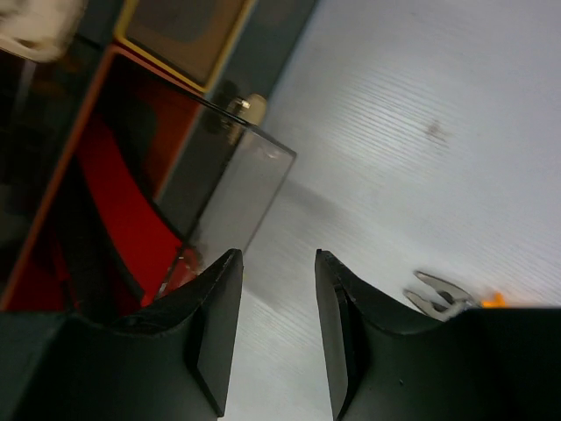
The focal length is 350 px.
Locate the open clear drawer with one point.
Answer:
(235,180)

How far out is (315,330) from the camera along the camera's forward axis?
263mm

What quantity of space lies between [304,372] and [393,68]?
23.6 cm

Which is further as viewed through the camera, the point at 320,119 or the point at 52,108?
the point at 320,119

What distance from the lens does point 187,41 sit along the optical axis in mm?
169

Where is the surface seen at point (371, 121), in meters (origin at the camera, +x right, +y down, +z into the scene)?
(0.069, -0.064, 0.252)

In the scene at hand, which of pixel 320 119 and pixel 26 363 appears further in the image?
pixel 320 119

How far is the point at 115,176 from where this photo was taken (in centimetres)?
20.7

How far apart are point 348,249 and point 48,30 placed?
213 millimetres

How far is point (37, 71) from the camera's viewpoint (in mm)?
120

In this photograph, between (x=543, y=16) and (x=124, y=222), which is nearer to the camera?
(x=124, y=222)

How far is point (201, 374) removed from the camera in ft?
0.251

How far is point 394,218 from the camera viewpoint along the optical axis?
24.6 centimetres

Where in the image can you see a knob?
(252, 106)

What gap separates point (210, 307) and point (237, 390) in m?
0.233

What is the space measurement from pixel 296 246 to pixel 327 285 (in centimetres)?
16.1

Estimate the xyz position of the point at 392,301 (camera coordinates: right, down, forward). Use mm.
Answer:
(29, 24, 88)

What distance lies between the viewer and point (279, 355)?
27.2cm

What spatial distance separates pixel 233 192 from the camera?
27.9cm
